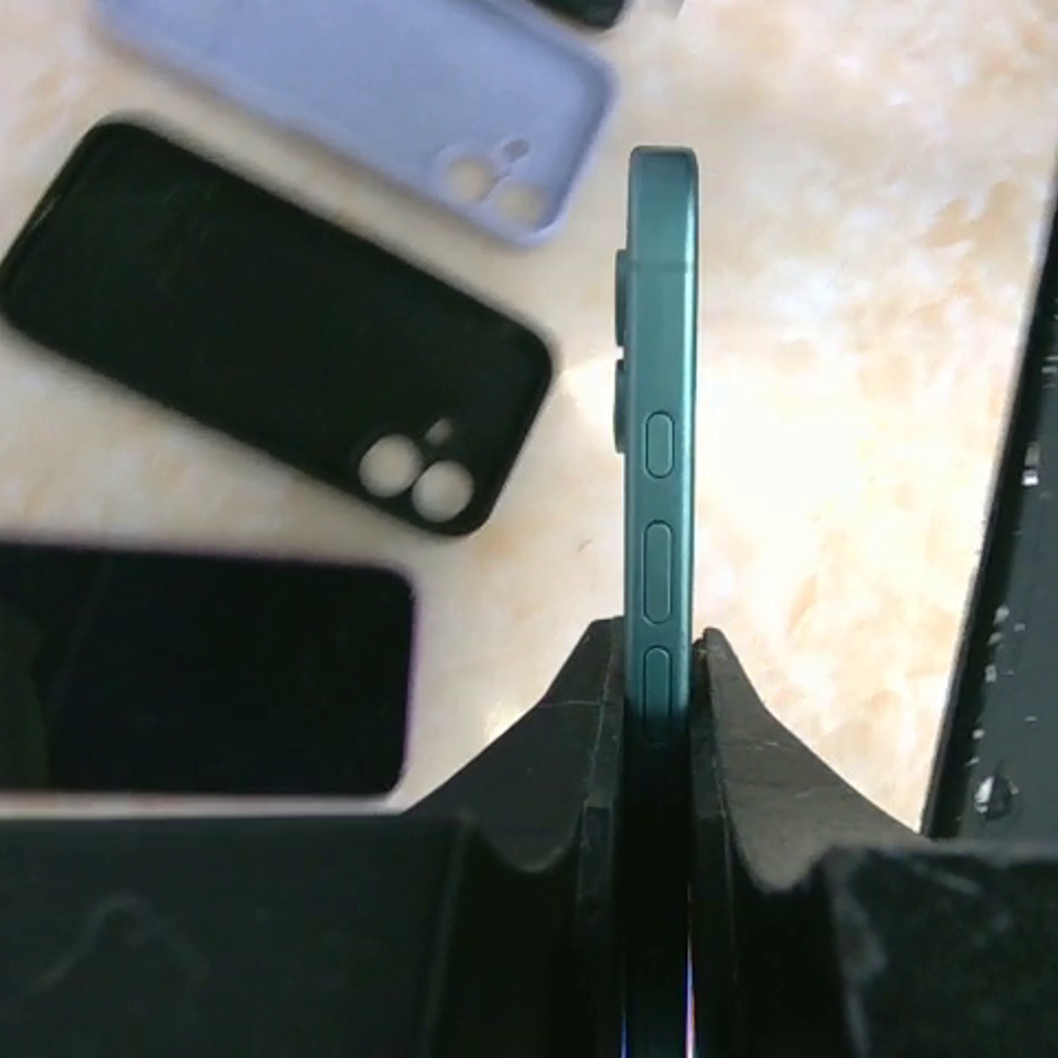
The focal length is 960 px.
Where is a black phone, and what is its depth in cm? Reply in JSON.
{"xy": [51, 666], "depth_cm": 25.7}
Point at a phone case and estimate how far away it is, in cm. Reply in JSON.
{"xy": [448, 89], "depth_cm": 31.1}
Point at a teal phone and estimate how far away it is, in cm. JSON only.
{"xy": [655, 265], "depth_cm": 10.2}
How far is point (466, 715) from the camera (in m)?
0.296
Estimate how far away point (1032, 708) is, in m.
0.356
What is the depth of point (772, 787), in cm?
8.5
